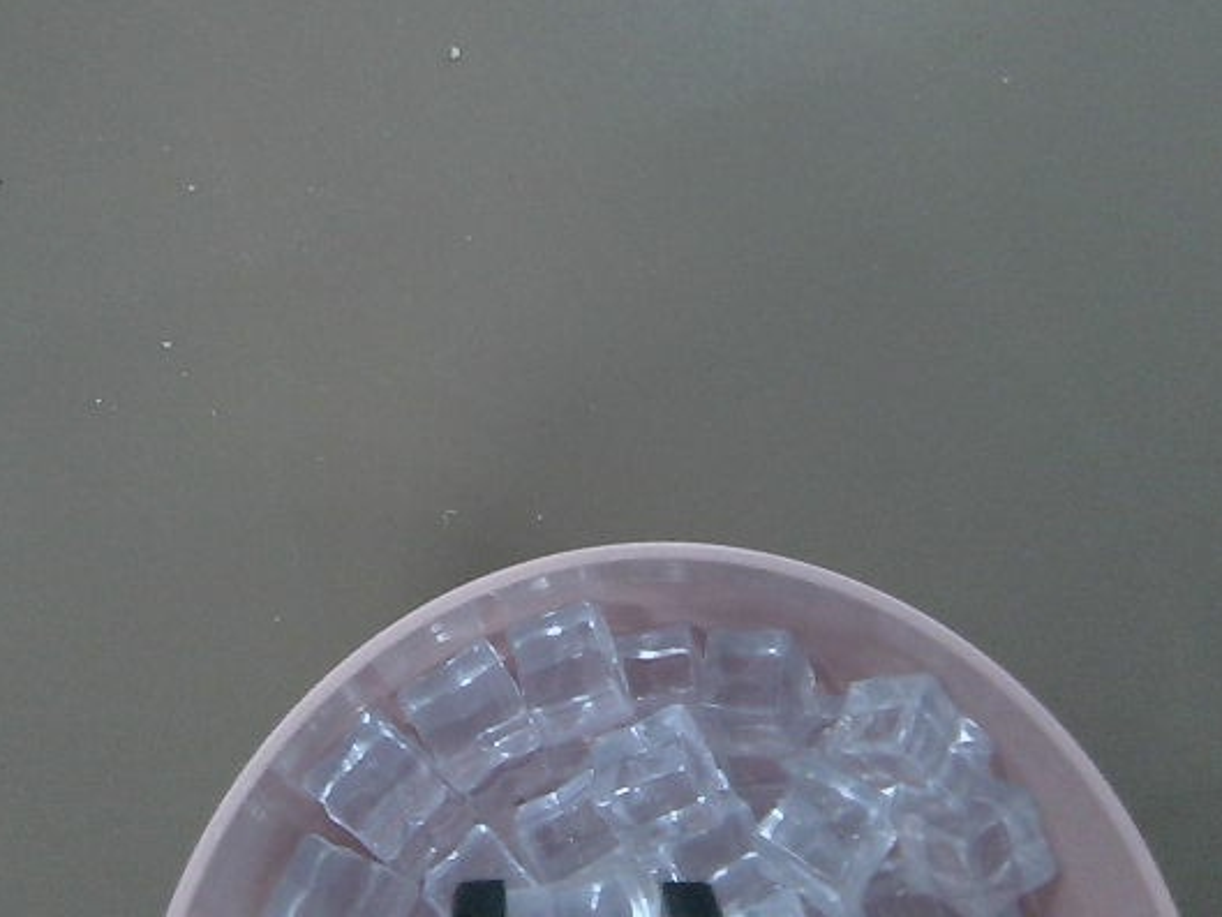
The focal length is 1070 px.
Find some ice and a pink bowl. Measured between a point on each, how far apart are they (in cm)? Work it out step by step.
Ice: at (465, 710), depth: about 23.9 cm
Pink bowl: at (855, 629), depth: about 22.6 cm
Gap in the image plane: about 8.5 cm
Depth gap = 23.9 - 22.6 = 1.3 cm
Total distance = sqrt(gap in the image plane^2 + depth gap^2) = sqrt(8.5^2 + 1.3^2) = 8.6 cm
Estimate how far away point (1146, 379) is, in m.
0.321
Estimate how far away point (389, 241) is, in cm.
32.3
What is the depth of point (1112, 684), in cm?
30.1
